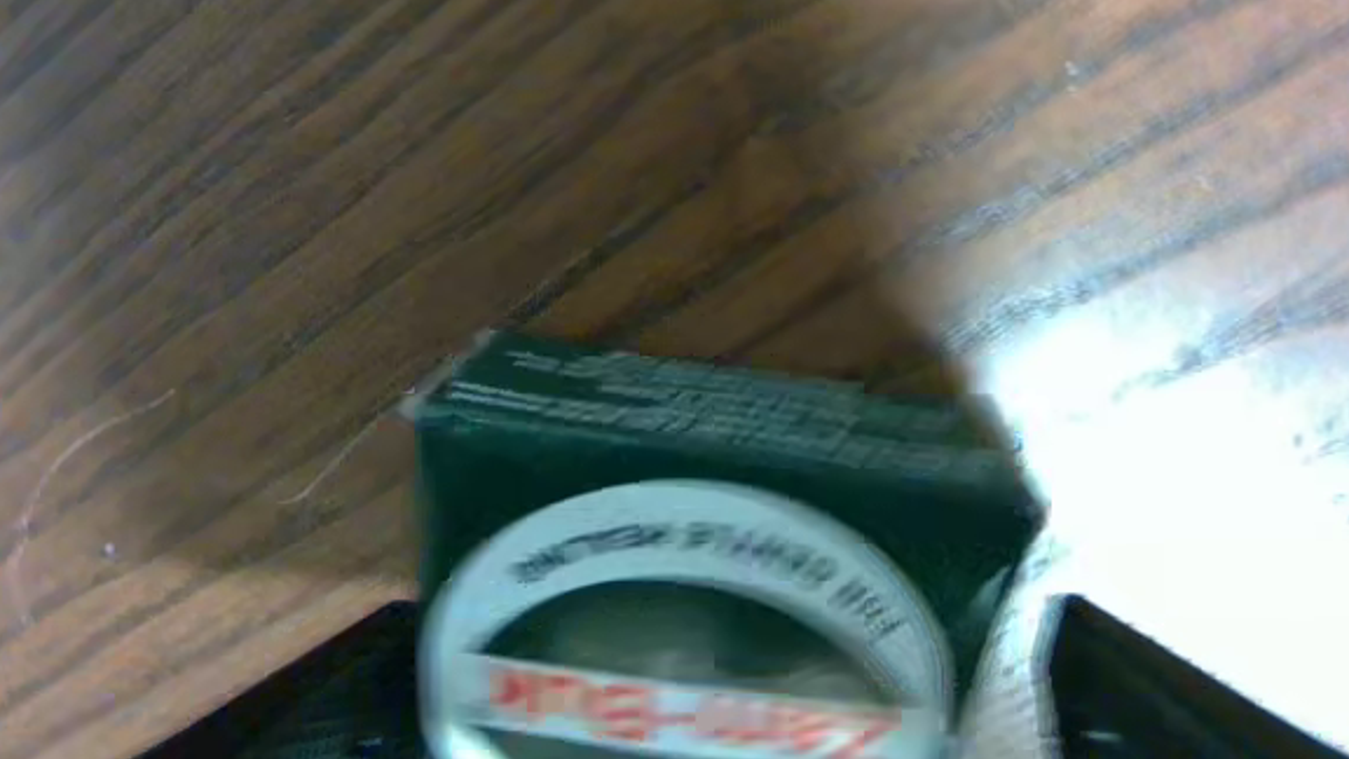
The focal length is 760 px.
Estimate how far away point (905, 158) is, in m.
0.089
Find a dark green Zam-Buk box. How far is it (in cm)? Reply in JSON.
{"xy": [727, 532], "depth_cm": 6.7}
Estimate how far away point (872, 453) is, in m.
0.073
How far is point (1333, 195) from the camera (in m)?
0.088
